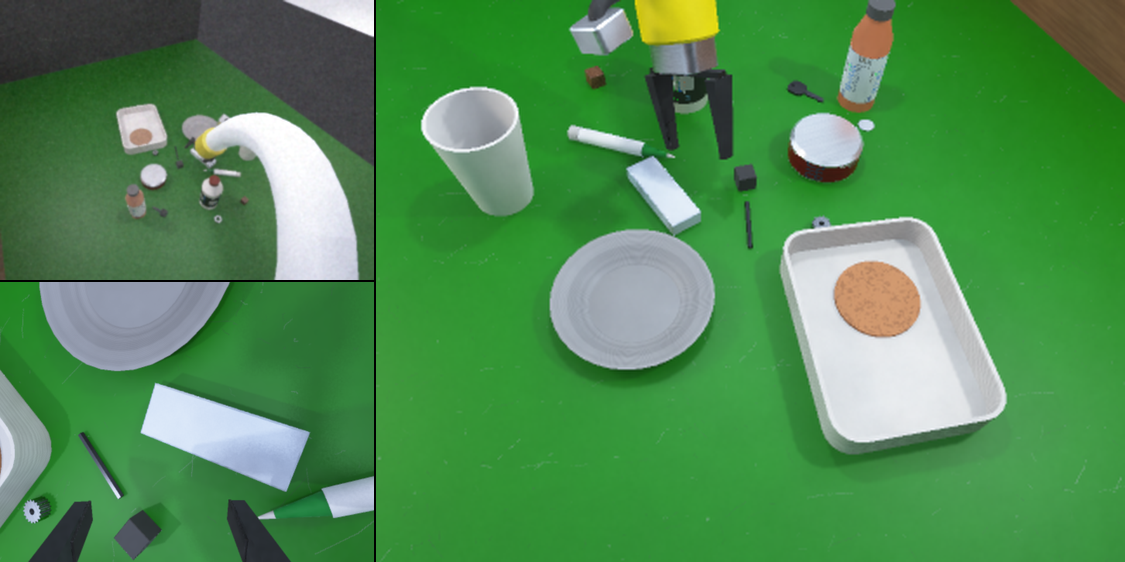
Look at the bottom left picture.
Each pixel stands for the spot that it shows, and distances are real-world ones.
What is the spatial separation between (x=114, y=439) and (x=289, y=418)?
0.418ft

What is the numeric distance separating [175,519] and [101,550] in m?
0.074

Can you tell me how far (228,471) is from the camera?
0.605 ft

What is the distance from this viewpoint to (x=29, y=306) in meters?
0.240

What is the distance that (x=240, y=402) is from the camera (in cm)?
18.2

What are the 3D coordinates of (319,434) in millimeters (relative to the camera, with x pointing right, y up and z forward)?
(78, -8, 167)

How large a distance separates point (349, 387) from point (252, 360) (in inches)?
2.23

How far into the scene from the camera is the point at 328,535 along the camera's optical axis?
16.6 centimetres

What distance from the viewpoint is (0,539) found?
0.257 meters

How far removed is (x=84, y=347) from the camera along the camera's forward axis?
0.202 metres

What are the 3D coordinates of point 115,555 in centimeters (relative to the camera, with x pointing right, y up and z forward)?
(-5.8, -10.7, 21.4)

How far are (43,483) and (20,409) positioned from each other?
0.069m

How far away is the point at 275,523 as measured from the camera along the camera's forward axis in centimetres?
17.6

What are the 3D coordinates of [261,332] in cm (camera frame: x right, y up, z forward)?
(4.7, 5.6, 17.7)

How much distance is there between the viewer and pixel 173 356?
19.6cm

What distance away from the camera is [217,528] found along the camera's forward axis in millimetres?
187
